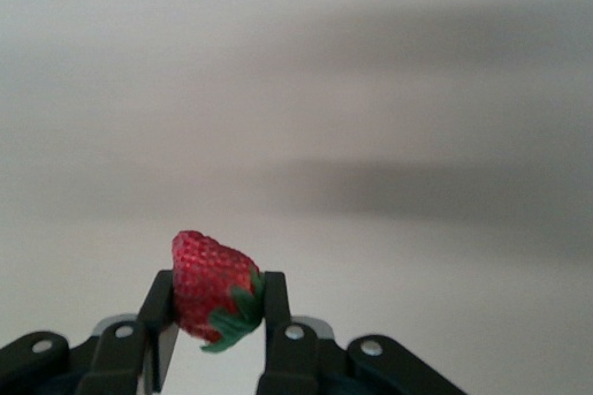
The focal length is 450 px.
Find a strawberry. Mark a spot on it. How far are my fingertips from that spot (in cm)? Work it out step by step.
Where the fingertips would meet: at (223, 297), depth: about 16.4 cm
Strawberry: at (218, 282), depth: about 14.2 cm
Forward = object depth - fingertip depth = 14.2 - 16.4 = -2.2 cm
Right of the fingertips: about 0.0 cm
Down from the fingertips: about -1.3 cm
Straight-line distance = sqrt(forward^2 + right^2 + down^2) = sqrt((-2.2)^2 + 0.0^2 + (-1.3)^2) = 2.6 cm
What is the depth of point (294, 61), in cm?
24.4
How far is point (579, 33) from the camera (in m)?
0.213
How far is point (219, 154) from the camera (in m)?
0.274
